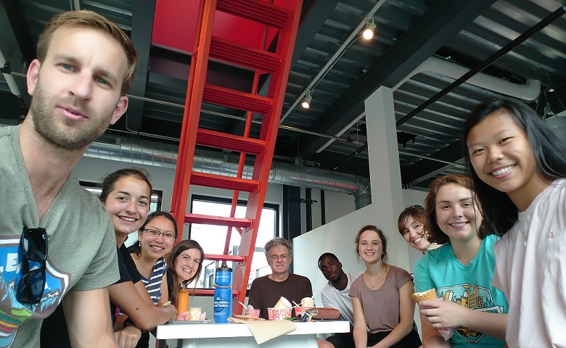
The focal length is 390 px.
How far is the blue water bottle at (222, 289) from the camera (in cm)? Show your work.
Endpoints: (224, 262), (222, 323)
True size ≈ 28.7 cm
Size in pixels = √((224 - 222)² + (323 - 262)²) = 61 px
Distance from the camera = focal length · true size / size in pixels = 390 · 28.7 / 61 = 183.5 cm
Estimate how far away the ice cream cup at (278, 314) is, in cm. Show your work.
Endpoints: (268, 314), (291, 314)
True size ≈ 10.8 cm
Size in pixels = 291 - 268 = 23 px
Distance from the camera = focal length · true size / size in pixels = 390 · 10.8 / 23 = 183.1 cm
